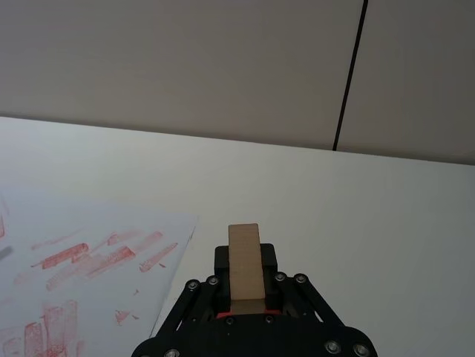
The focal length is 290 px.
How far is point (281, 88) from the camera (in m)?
0.345
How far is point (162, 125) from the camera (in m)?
0.427
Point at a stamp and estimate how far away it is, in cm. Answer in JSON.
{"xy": [244, 256], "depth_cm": 15.5}
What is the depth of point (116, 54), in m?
0.366
